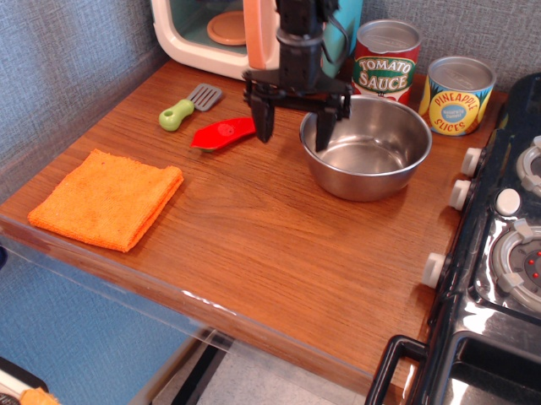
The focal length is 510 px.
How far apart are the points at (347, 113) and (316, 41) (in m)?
0.074
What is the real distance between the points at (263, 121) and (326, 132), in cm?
6.1
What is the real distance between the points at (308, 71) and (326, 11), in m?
0.052
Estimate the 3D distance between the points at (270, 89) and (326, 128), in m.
0.066
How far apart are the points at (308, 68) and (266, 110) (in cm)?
6.3
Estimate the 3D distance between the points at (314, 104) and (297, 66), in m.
0.042
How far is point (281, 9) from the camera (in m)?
0.410
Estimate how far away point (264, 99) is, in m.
0.469
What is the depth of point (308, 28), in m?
0.410
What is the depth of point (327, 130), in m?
0.468
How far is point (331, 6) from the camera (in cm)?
41.5
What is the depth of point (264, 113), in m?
0.476
